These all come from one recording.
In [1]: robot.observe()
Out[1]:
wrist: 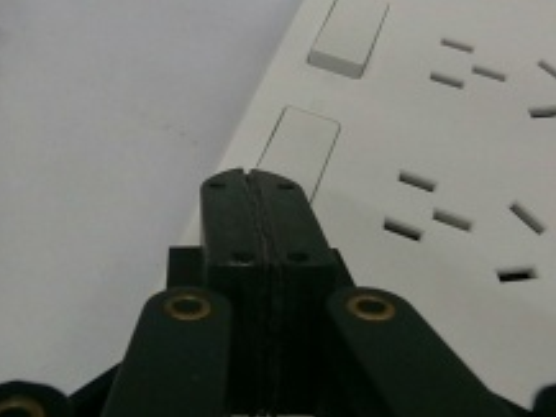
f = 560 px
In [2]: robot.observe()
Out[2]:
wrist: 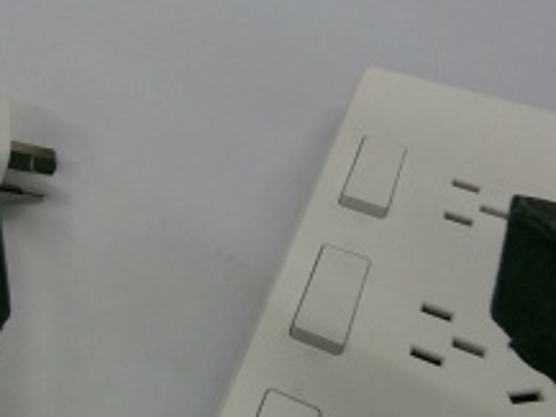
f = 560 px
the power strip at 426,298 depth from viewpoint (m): 0.155
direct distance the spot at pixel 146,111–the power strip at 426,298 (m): 0.127
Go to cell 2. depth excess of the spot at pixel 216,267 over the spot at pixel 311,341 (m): 0.037
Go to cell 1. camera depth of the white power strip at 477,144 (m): 0.133
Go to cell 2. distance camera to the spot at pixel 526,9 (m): 0.265
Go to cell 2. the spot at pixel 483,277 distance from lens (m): 0.160
